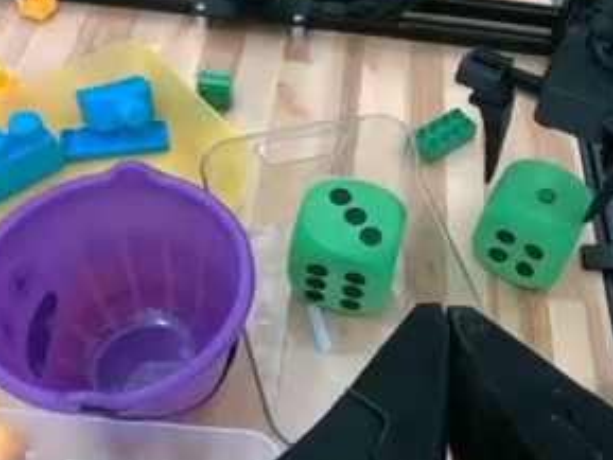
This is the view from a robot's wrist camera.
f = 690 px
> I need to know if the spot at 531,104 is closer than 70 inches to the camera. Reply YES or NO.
YES.
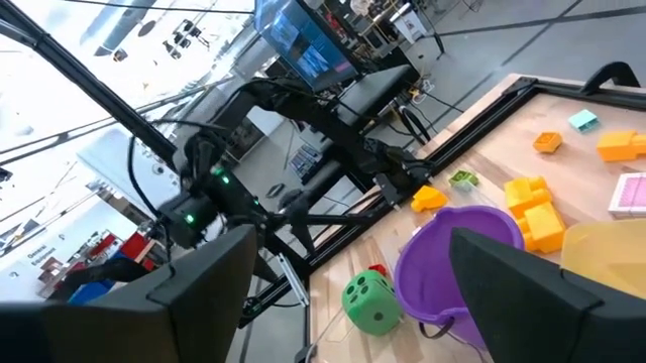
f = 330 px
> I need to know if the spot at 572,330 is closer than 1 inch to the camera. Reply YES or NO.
NO.
